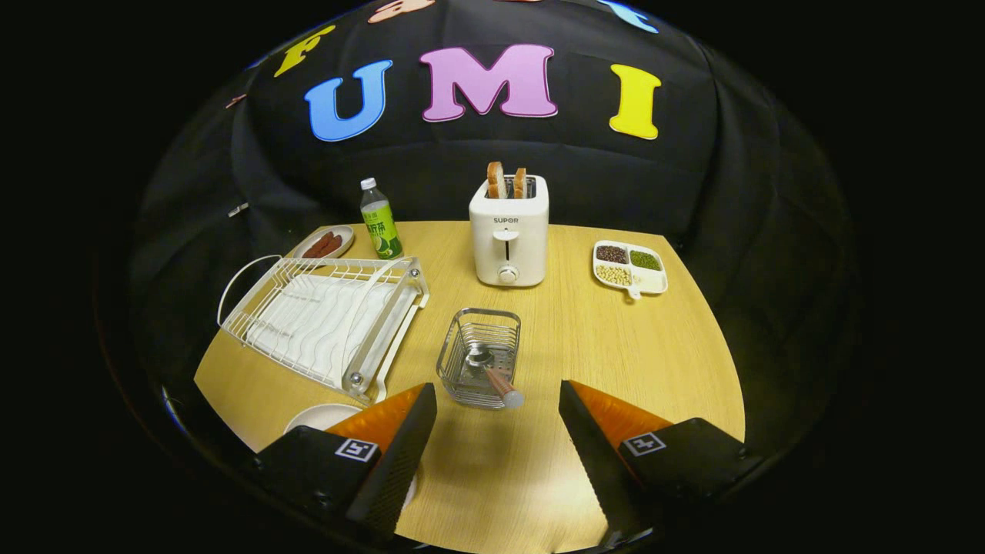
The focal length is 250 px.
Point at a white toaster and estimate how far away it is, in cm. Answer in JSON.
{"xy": [508, 220], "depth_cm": 33.8}
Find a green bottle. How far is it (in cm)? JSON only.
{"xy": [378, 216], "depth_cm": 42.6}
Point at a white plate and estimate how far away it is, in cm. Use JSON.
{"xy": [340, 229], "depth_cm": 62.3}
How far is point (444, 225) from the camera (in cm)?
63.1
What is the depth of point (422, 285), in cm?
41.1
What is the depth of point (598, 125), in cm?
48.9
